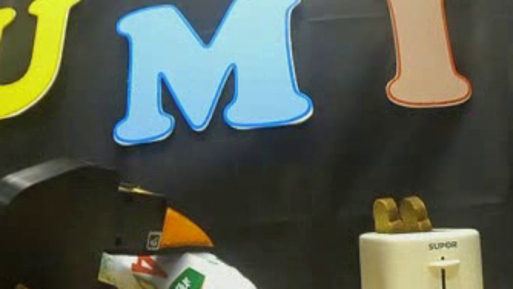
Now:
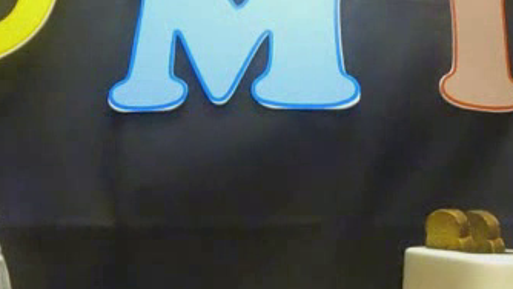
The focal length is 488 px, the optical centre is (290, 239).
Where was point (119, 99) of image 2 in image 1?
[121, 134]
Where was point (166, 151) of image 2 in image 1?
[163, 173]
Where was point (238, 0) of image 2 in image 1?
[207, 40]
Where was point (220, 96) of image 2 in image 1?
[199, 124]
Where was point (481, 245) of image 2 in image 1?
[409, 226]
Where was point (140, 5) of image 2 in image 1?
[129, 54]
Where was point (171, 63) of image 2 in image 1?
[159, 101]
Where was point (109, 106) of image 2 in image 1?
[115, 141]
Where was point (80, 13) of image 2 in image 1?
[82, 64]
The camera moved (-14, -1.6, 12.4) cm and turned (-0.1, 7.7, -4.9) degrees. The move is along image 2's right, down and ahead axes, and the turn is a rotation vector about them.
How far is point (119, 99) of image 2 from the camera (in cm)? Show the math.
Same point in image 1: (121, 134)
Lens distortion: too large to triangulate
Depth by eye ≈ 63.1 cm
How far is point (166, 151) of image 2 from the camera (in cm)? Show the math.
Same point in image 1: (163, 173)
Lens distortion: too large to triangulate
Depth by eye ≈ 64.2 cm
